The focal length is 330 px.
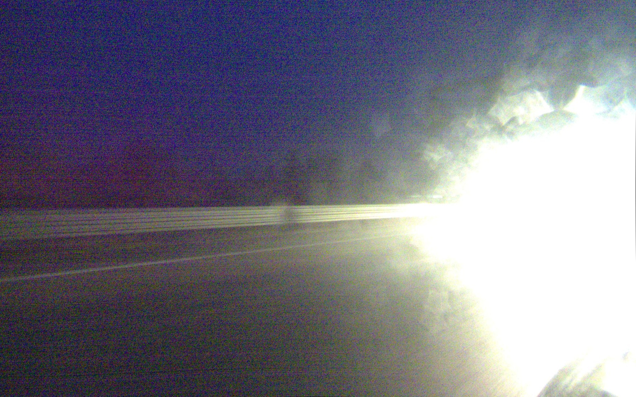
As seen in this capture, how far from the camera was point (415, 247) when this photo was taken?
378 inches

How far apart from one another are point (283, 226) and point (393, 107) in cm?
1388

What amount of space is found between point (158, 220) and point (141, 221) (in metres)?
0.48

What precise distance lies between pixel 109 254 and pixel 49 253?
1415mm

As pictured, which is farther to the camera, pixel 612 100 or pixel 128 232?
pixel 612 100

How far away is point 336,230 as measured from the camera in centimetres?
1479

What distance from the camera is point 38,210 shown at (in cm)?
875

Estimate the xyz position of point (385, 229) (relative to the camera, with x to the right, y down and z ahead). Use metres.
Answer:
(3.23, 1.51, 14.78)

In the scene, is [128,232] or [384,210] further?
[384,210]

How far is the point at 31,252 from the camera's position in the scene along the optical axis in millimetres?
8356

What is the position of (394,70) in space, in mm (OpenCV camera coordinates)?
(259, -383, 1056)

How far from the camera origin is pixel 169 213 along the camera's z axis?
10783 millimetres

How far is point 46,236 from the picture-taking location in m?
8.75

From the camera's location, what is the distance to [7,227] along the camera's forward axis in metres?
8.28

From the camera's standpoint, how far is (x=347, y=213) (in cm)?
1604

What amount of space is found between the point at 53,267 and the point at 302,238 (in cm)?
712

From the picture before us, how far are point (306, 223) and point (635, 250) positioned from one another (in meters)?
11.6

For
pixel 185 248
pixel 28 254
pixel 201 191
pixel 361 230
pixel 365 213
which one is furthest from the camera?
pixel 201 191

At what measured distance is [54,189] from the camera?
11.7 metres

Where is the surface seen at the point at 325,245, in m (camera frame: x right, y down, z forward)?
(0.36, 1.49, 10.04)

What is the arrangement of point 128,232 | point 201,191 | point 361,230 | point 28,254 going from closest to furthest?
point 28,254, point 128,232, point 361,230, point 201,191

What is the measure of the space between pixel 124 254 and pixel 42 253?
1959mm

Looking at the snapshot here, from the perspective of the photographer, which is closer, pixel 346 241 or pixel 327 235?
pixel 346 241
